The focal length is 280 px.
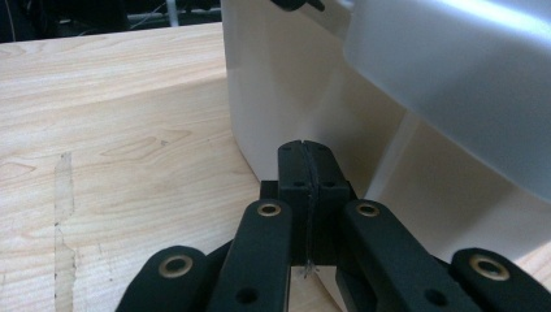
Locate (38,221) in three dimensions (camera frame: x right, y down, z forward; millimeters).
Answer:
(-131, 36, 155)

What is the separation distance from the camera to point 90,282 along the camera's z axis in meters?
0.135

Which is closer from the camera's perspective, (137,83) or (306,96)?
(306,96)

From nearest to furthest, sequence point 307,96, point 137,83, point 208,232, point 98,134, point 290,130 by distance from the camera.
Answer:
point 307,96 < point 290,130 < point 208,232 < point 98,134 < point 137,83

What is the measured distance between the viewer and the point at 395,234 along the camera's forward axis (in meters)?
0.063

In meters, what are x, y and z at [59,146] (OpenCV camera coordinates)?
(-0.151, -0.007, 0.195)

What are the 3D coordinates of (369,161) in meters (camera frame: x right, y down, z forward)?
(0.029, 0.002, 0.086)

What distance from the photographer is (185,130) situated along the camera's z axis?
0.709 feet

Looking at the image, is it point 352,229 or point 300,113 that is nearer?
point 352,229

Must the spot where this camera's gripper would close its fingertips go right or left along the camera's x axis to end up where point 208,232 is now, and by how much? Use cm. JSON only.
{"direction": "left", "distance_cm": 4.7}

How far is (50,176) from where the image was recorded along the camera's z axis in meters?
0.177

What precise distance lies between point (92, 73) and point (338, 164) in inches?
10.46

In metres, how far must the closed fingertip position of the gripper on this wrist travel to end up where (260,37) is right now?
0.059

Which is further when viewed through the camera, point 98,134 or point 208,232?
point 98,134

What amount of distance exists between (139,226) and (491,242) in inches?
6.23

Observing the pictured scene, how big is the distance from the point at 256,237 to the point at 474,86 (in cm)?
5.1

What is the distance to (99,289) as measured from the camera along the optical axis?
0.438ft

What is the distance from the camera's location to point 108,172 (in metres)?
0.183

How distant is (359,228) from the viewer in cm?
6.6

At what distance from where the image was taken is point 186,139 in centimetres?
20.9

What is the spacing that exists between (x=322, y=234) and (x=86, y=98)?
0.242 meters

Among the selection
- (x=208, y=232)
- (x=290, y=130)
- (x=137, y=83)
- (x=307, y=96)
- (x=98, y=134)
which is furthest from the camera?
(x=137, y=83)

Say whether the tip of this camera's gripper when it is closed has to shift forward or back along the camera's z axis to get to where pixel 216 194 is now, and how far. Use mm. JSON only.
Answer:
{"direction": "forward", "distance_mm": 64}

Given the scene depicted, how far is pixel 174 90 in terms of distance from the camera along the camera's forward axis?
0.828ft

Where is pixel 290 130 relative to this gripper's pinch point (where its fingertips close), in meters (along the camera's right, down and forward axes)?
(-0.003, -0.019, 0.010)

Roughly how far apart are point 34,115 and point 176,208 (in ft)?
0.491

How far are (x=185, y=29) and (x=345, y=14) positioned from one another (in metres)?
0.324
